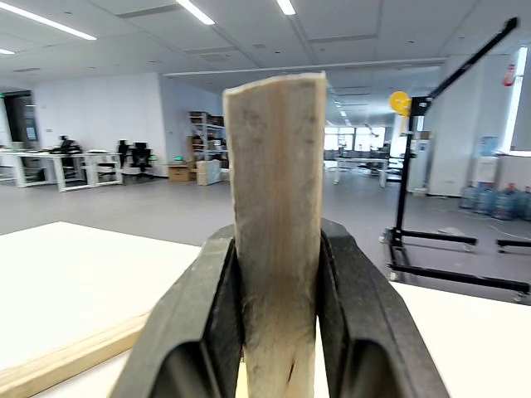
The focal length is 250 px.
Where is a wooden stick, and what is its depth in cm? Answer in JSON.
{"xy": [274, 115], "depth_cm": 6.1}
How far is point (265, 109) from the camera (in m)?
0.061
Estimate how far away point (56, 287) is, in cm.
42.5
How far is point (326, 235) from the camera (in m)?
0.076
